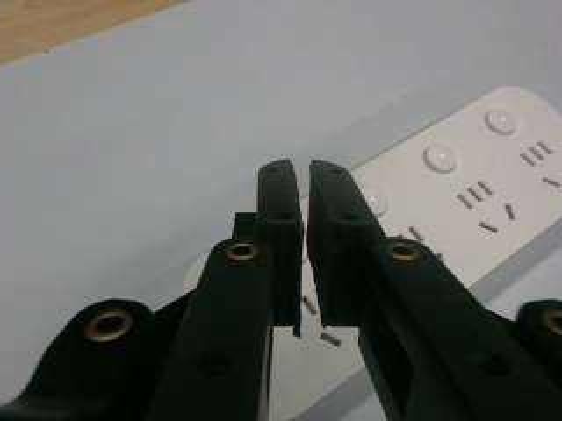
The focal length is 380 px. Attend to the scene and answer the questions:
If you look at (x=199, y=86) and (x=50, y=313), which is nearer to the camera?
(x=50, y=313)

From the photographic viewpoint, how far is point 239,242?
0.079 meters

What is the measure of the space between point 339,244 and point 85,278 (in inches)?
5.52

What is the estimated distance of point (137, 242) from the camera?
18.3 cm

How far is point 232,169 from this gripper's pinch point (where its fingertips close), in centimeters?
10.4

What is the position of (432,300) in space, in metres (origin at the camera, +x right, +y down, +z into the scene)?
(0.025, 0.015, 0.063)

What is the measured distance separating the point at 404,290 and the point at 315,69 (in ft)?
0.677

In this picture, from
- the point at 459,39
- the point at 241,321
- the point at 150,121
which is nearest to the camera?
the point at 241,321

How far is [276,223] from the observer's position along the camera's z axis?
0.083 m

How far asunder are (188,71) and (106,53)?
0.056 metres

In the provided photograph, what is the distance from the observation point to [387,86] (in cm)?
24.1

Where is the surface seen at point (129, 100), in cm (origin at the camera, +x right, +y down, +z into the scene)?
(-9.0, -6.5, 22.4)

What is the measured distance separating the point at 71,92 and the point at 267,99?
0.118 meters

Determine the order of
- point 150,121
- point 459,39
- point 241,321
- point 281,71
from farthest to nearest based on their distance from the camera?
point 459,39 → point 281,71 → point 150,121 → point 241,321

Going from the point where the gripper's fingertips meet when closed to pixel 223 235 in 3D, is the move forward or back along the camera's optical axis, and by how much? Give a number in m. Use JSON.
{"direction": "forward", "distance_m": 0.080}

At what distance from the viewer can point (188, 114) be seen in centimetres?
22.1

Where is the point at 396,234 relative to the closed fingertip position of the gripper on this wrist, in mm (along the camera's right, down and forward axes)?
(45, 14, 51)

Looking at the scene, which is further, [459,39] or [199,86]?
[459,39]

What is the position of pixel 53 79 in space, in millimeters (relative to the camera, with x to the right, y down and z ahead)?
(-139, -80, 228)

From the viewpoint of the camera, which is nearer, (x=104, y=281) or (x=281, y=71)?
(x=104, y=281)

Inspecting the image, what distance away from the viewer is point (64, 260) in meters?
0.177

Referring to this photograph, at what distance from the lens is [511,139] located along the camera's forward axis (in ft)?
0.607

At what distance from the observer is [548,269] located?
0.188 meters

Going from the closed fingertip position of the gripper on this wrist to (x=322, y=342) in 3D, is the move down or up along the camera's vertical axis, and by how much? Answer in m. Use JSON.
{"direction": "down", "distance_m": 0.052}

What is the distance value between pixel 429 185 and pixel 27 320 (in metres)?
0.187

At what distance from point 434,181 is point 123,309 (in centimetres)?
14.8

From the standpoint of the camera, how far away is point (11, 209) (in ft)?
0.616
